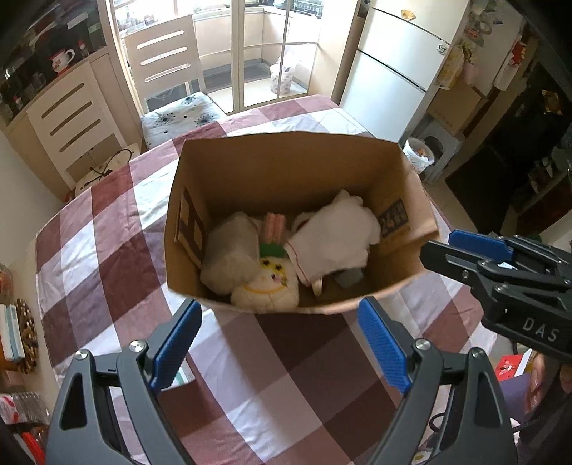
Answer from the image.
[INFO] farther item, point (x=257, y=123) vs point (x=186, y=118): Point (x=186, y=118)
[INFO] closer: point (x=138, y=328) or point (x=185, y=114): Point (x=138, y=328)
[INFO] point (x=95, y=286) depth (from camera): 27 cm
